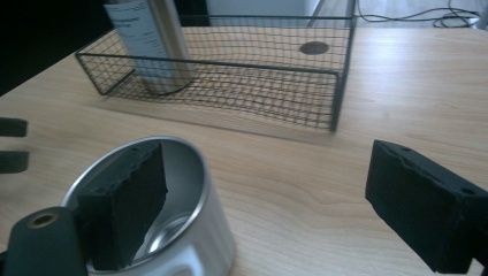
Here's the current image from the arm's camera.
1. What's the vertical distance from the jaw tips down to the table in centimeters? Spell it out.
thirteen centimetres
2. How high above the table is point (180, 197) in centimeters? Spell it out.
four centimetres
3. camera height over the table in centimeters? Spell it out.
twenty-one centimetres
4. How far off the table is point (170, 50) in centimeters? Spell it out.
seven centimetres
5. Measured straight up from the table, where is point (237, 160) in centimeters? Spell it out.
zero centimetres
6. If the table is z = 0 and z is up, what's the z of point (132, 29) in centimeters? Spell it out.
eleven centimetres
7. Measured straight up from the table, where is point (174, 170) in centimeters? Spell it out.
seven centimetres
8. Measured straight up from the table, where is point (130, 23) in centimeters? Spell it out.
eleven centimetres
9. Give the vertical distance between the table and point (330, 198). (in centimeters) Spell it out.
zero centimetres
